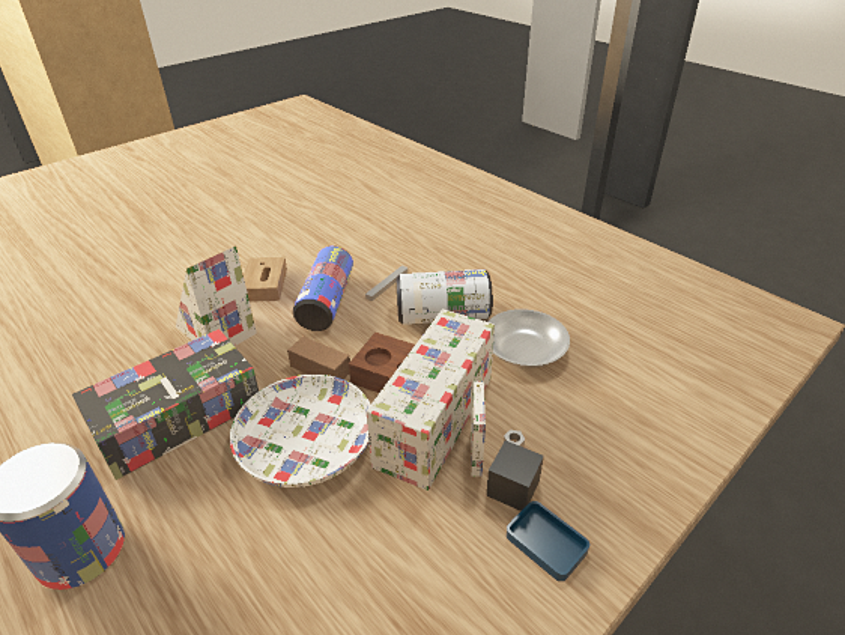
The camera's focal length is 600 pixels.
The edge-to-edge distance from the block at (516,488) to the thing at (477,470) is 0.013 meters.
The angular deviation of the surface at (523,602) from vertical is 90 degrees.
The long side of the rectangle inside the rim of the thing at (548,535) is 0.061 meters.
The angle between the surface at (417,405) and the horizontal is 0 degrees.
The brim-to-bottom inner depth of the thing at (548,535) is 0.010 meters.
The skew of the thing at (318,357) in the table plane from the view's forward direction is 59 degrees.
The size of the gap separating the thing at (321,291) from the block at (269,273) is 0.040 meters.
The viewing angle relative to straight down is 51 degrees.
